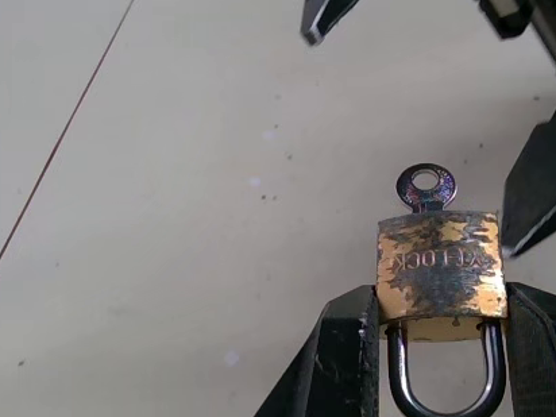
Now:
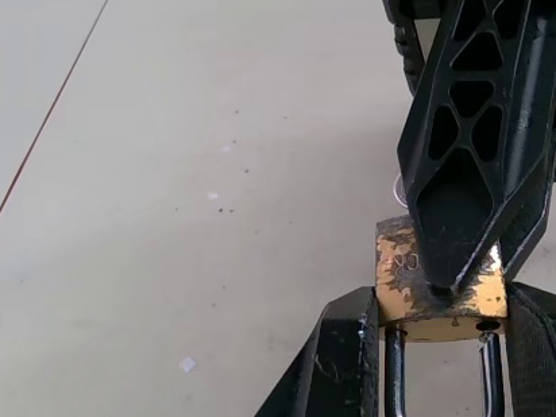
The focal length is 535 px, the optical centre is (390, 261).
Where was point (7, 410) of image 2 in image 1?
[39, 406]
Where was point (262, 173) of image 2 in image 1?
[305, 157]
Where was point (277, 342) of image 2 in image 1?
hidden
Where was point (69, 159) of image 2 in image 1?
[103, 144]
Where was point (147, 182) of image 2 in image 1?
[184, 167]
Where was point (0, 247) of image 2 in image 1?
[32, 234]
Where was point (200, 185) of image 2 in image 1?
[240, 170]
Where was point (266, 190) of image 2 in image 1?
[310, 176]
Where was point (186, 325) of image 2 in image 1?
[229, 317]
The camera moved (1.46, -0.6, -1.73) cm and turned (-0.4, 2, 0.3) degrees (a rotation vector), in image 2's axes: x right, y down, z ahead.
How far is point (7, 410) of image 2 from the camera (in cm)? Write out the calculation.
Match in image 1: (39, 406)
Lens distortion: too large to triangulate
Depth: about 18.2 cm
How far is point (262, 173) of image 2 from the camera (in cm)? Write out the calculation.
Match in image 1: (305, 157)
Lens distortion: small
With the camera's turn undone = (305, 157) rotated by (0.4, -2, -0.3) degrees = (285, 153)
Disparity in x = 285 - 262 = 23 px
Pixels from centre = 285 - 390 = -105 px
Depth = (focal length * move right - pixels from centre * move ahead) / disparity = (535 * 1.46 - (-105) * (-1.73)) / 23 = (781.1 - 181.65) / 23 = 599.45 / 23 = 26.1 cm
